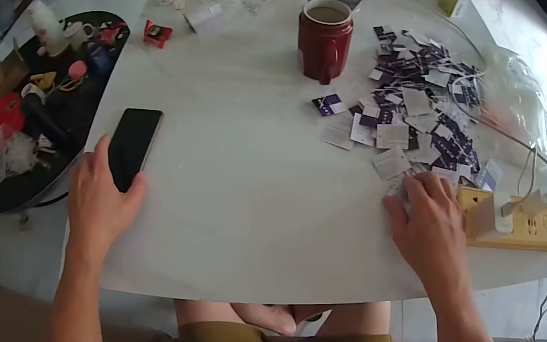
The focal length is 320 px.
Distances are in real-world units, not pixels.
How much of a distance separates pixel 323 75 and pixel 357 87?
6.7 cm

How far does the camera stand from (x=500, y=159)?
40.5cm

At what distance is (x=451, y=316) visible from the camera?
277mm

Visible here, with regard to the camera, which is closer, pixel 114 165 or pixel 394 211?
pixel 394 211

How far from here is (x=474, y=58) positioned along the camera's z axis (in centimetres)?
51.3

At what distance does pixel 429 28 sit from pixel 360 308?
23.50 inches

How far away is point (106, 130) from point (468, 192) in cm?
54.3

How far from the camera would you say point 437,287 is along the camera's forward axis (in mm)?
289

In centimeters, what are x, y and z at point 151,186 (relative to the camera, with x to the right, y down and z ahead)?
(-16.6, 1.9, 40.3)

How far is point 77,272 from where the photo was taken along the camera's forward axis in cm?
29.5

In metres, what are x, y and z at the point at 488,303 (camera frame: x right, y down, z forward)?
(0.897, 0.553, 1.002)

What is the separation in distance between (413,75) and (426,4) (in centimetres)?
29.1

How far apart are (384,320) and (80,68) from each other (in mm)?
1106

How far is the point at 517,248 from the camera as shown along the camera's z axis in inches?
12.83

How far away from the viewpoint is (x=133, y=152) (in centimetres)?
44.4

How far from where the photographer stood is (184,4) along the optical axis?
0.590 m

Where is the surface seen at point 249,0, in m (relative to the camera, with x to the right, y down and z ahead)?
(-0.055, -0.345, 0.569)

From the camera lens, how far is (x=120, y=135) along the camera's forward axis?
0.452 metres

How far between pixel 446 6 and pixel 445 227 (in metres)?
0.566
